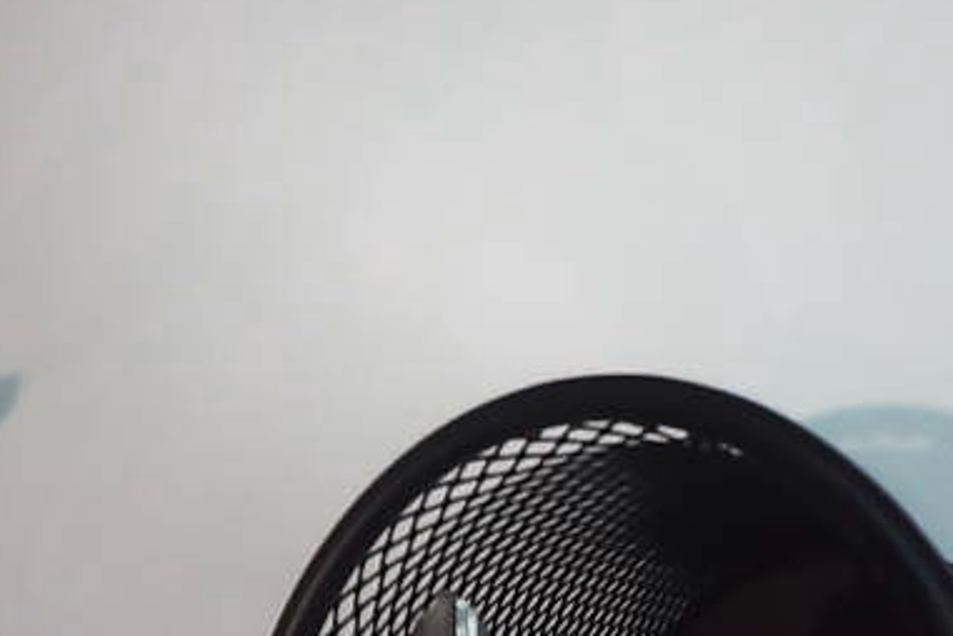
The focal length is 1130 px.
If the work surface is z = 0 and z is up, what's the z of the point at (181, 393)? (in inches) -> about 0.0 inches
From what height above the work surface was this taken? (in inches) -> about 8.2 inches
